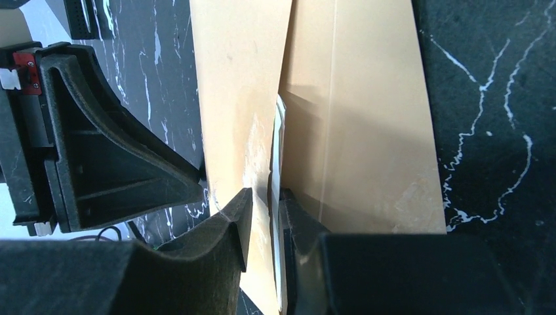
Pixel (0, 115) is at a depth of 13 centimeters.
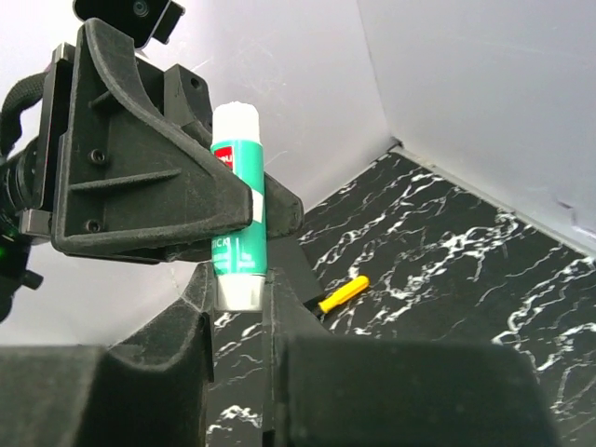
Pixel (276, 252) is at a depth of 69 centimeters.
